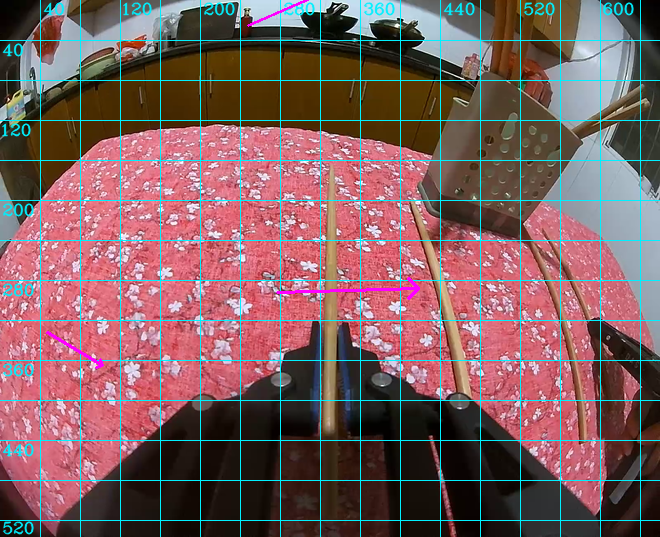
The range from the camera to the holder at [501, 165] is 0.169 m.
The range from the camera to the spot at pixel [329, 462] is 0.084 m.
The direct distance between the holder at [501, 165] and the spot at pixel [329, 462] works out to 0.242 m.
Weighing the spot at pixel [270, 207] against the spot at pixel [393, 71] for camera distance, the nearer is the spot at pixel [270, 207].
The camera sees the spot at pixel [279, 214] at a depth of 0.183 m.
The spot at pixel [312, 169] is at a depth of 0.231 m.
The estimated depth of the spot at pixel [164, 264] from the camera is 0.138 m.
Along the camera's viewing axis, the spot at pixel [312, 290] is 0.146 m out.
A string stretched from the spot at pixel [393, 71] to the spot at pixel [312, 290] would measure 1.282 m.
